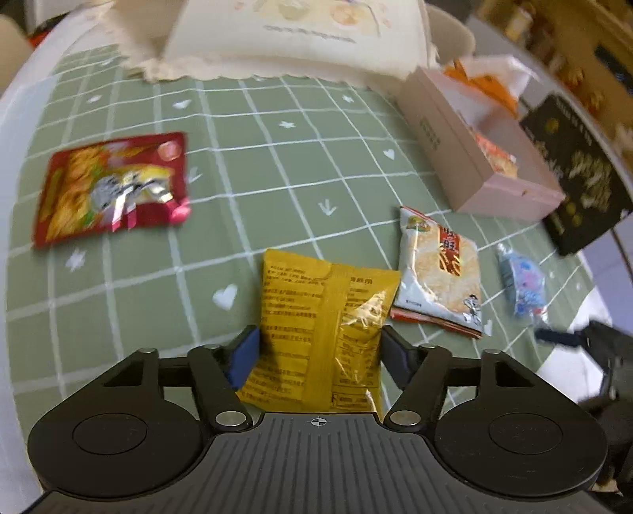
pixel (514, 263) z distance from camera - 26.5 centimeters
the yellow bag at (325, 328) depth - 13.0 centimeters
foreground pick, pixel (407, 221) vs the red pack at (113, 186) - the red pack at (113, 186)
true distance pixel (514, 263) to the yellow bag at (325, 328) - 24.8 centimeters
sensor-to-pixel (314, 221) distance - 22.1 centimeters
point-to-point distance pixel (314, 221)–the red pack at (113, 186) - 15.0 centimeters
